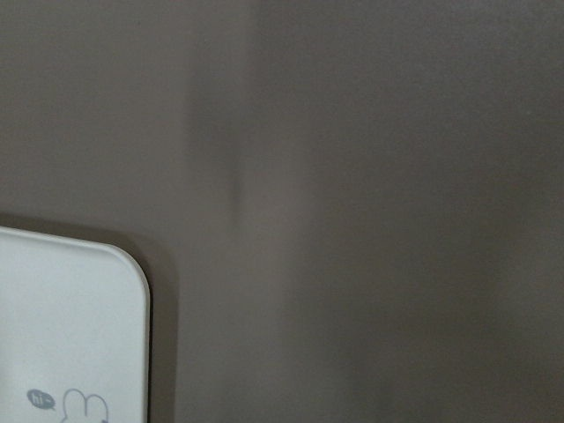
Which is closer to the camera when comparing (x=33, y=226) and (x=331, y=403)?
(x=331, y=403)

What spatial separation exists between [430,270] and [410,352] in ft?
0.163

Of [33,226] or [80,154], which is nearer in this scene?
[80,154]

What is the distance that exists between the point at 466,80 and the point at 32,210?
30.0cm

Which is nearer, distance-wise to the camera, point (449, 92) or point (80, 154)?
point (449, 92)

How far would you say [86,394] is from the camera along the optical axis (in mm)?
310

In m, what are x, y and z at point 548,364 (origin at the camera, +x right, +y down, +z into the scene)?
(0.137, 0.080, 0.210)

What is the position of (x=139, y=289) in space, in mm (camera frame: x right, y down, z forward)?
(-96, 53, 272)

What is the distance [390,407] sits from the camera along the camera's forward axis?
239mm

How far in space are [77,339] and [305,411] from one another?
0.176m

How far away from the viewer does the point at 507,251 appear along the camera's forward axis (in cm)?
20.7

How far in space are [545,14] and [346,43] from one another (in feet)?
0.302

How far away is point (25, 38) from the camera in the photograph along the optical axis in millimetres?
279

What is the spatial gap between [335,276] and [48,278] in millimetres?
215

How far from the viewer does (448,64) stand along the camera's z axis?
0.202 m

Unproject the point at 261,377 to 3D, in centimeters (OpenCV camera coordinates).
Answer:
(-1.4, 10.8, 26.3)

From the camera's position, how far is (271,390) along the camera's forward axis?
262mm

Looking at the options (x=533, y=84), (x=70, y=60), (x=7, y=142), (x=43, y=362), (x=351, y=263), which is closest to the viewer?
(x=533, y=84)

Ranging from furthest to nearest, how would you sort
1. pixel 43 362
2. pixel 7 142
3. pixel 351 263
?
pixel 43 362 > pixel 7 142 > pixel 351 263

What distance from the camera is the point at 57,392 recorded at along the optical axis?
0.320 meters

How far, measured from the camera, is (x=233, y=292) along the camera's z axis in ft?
0.849

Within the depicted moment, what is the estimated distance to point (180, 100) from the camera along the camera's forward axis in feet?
0.820

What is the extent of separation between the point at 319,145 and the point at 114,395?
237 millimetres
